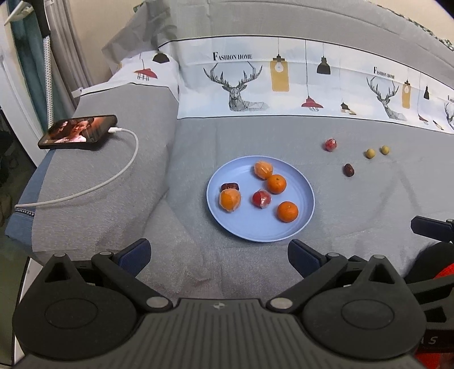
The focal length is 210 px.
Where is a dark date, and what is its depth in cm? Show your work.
Pixel: (229, 186)
Edges: (220, 187), (238, 186)
Span in the image = √((238 - 220)² + (187 - 186)²) = 18 px
Real span ≈ 3.2 cm
Depth = focal length · real span / span in the image = 210 · 3.2 / 18 = 37.3 cm
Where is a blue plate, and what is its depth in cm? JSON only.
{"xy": [283, 235], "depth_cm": 32.9}
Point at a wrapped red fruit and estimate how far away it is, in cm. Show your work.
Pixel: (261, 199)
Edges: (253, 194), (270, 202)
Span in the image = √((270 - 253)² + (202 - 194)²) = 19 px
Real span ≈ 3.3 cm
Depth = focal length · real span / span in the image = 210 · 3.3 / 19 = 36.5 cm
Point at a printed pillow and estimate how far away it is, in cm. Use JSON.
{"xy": [255, 82], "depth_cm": 61.3}
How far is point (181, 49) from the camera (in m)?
0.544
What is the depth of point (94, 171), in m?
0.251
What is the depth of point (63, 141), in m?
0.262
